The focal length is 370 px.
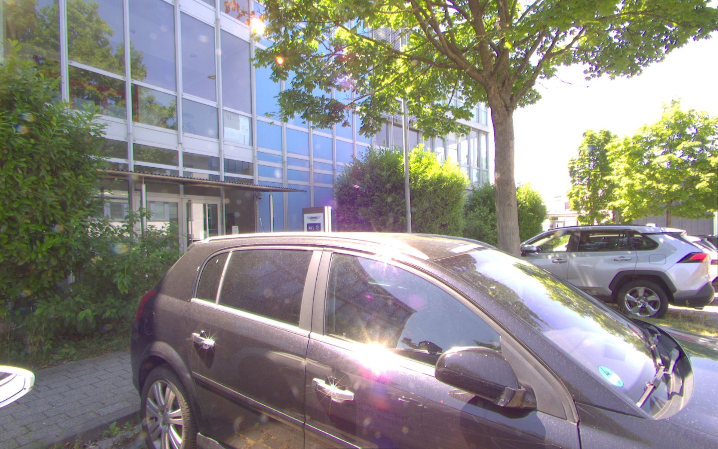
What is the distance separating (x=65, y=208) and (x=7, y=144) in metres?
1.02

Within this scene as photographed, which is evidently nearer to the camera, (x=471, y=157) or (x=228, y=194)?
(x=228, y=194)

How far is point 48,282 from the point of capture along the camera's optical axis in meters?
4.52

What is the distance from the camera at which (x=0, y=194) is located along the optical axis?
3695mm

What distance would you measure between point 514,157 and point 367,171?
6.86 m

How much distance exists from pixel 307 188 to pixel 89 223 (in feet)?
27.7

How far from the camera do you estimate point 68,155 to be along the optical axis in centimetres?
446

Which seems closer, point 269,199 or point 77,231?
point 77,231

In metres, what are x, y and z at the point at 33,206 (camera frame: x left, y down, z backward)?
(3.52, -0.26, -3.96)

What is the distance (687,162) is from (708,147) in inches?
44.8

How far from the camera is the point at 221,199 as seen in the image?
10528 millimetres

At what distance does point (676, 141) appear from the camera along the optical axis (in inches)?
825

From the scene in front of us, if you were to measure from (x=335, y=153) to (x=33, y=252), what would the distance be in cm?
1103

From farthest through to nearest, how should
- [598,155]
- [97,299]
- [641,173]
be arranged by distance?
[598,155] > [641,173] > [97,299]

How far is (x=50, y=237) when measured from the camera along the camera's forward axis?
427 cm

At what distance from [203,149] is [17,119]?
20.8 feet

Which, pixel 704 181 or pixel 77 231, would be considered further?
pixel 704 181

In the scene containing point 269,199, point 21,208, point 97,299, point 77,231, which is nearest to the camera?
point 21,208

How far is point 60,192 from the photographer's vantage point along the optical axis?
4.19m

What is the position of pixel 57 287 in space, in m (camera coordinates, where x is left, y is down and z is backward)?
(4.00, 0.72, -4.86)

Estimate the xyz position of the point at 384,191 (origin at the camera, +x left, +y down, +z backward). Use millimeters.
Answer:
(-744, -1132, -10822)

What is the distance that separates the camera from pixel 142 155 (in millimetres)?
10119

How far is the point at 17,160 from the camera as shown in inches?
152
